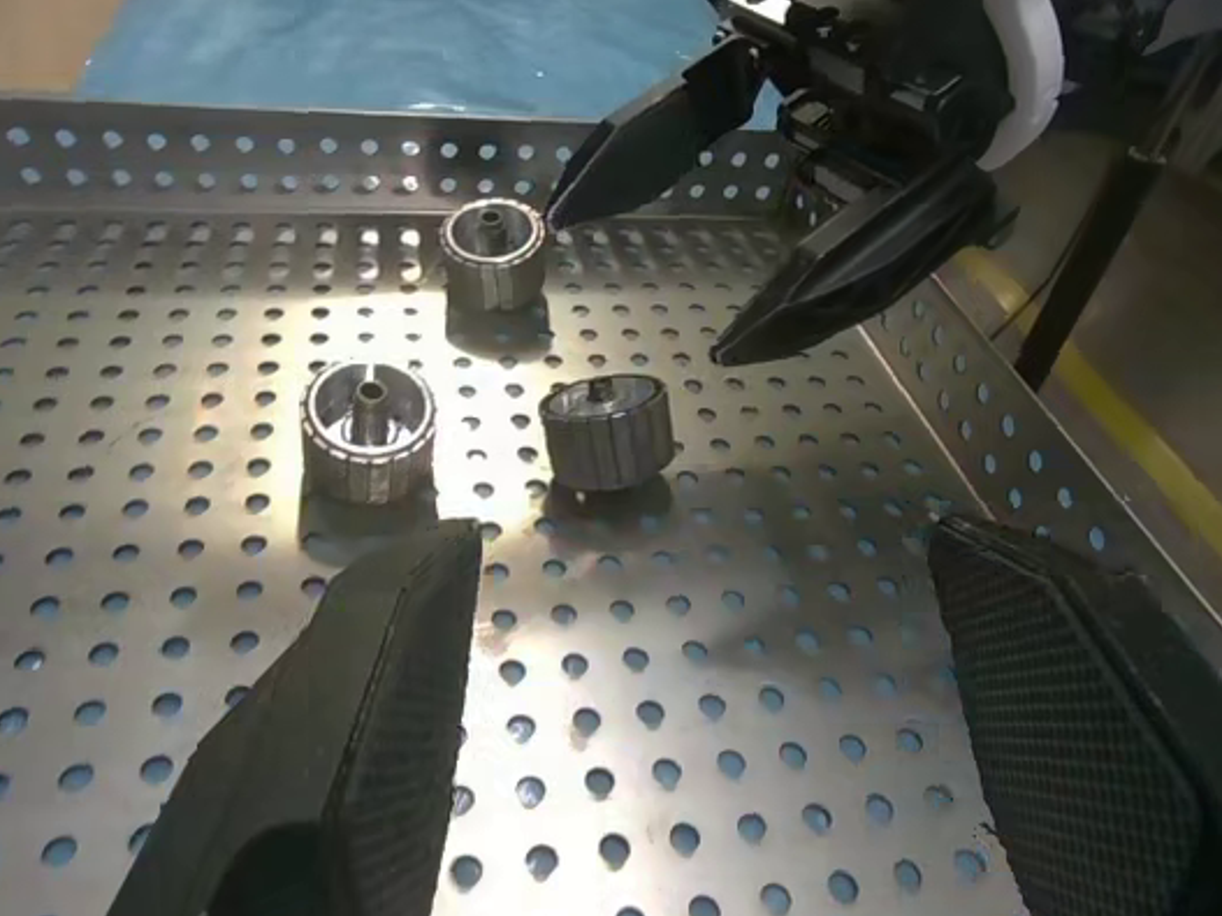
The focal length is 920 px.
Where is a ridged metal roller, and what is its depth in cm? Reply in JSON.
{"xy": [608, 427], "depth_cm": 23.9}
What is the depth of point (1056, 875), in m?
0.077
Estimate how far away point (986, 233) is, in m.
0.226
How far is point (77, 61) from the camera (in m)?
0.423
